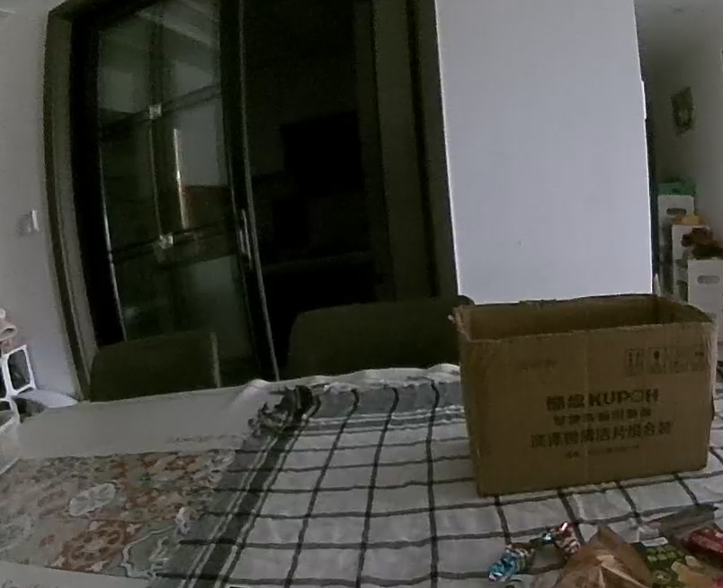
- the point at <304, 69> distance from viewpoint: 1.85 meters
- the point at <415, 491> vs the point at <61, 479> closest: the point at <415, 491>
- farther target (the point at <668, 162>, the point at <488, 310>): the point at <668, 162>
